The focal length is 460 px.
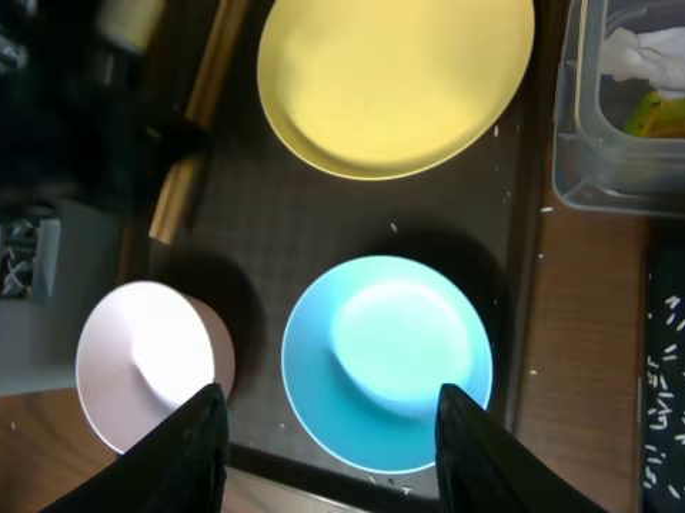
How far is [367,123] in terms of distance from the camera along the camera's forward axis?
32.2cm

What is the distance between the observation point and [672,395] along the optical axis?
0.254 m

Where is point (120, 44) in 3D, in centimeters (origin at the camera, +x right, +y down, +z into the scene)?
(-12.0, -11.5, 24.4)

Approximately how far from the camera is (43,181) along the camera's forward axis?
8.88 inches

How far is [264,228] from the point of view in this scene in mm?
344

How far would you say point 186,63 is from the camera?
0.380 m

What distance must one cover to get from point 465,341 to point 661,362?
0.338ft

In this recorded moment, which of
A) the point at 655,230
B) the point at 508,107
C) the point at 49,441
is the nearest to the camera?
the point at 655,230

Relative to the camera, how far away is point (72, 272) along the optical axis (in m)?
0.348

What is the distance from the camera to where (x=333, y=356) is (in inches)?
12.27

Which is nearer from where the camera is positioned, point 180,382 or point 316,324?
point 316,324

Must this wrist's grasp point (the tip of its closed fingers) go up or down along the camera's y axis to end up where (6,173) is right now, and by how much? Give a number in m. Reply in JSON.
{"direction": "up", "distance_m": 0.073}

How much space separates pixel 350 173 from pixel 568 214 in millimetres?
139

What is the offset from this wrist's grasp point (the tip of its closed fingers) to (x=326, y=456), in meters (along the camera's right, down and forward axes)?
(-0.008, 0.102, 0.219)

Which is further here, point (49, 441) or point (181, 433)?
point (49, 441)

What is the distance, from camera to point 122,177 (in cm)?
24.3

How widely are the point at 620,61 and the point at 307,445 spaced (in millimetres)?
299

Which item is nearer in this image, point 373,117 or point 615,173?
point 615,173

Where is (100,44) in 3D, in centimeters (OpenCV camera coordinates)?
(-12.7, -11.2, 23.7)

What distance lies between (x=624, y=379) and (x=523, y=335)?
0.058m

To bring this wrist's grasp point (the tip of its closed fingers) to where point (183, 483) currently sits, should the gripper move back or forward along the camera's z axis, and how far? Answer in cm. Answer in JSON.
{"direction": "back", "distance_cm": 2.0}

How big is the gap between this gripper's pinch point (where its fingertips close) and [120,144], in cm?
20.4

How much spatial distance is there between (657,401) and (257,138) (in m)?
0.306

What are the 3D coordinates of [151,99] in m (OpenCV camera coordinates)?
(-0.163, -0.135, 0.388)

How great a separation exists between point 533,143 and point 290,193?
0.544ft

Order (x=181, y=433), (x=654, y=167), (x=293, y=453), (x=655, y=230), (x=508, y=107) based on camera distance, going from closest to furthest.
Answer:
(x=181, y=433), (x=654, y=167), (x=655, y=230), (x=508, y=107), (x=293, y=453)

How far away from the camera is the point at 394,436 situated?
287 mm
